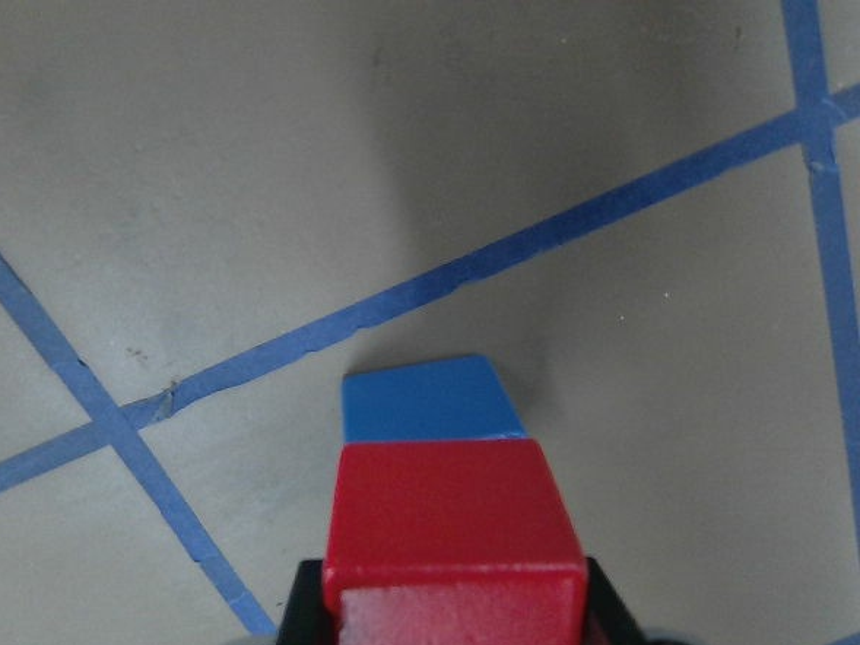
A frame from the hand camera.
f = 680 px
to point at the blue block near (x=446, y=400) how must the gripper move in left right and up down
Right by 0.1 in / up by 1.5 in.
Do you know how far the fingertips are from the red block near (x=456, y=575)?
1.3 in.
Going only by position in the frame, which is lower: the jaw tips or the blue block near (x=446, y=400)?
The jaw tips.
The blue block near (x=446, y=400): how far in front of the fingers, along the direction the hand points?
1.7 in.
